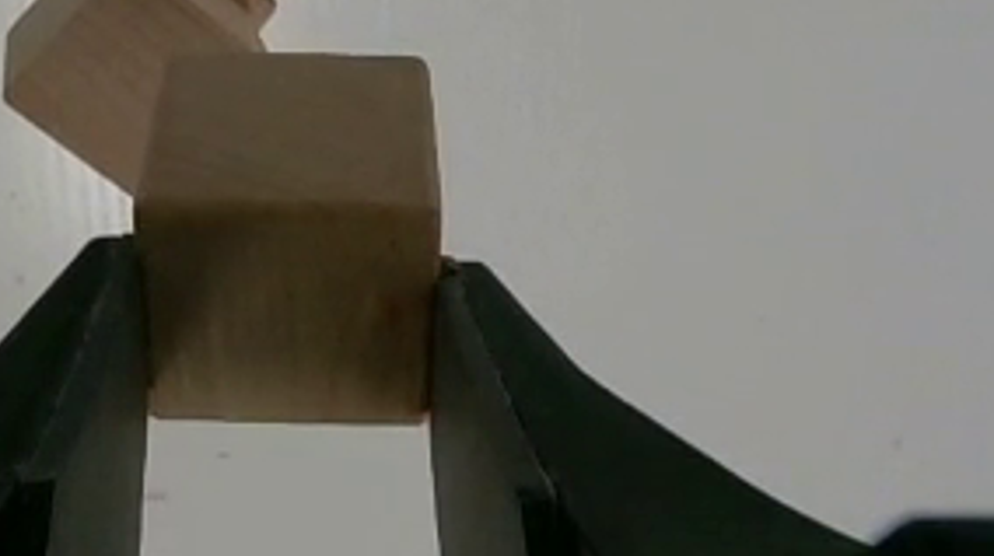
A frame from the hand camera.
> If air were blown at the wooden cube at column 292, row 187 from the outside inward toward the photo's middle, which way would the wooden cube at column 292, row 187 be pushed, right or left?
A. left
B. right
B
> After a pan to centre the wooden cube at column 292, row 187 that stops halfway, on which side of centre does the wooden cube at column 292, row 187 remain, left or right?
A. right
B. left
B
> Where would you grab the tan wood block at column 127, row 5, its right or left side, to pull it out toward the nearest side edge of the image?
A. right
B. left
B
